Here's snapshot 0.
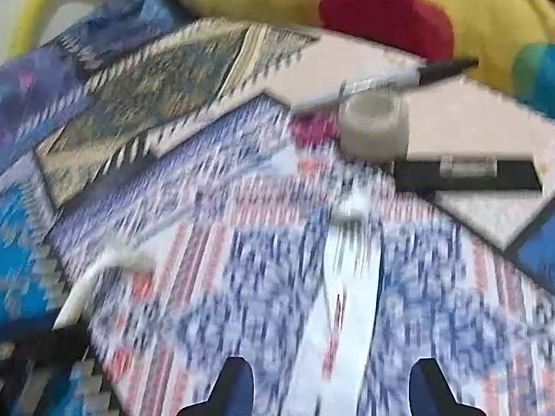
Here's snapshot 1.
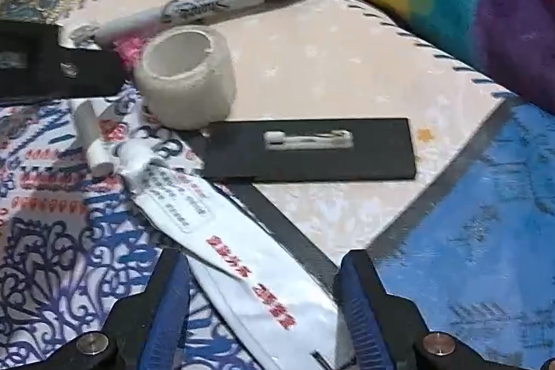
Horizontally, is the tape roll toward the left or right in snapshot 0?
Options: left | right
right
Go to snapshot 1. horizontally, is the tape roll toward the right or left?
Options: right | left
left
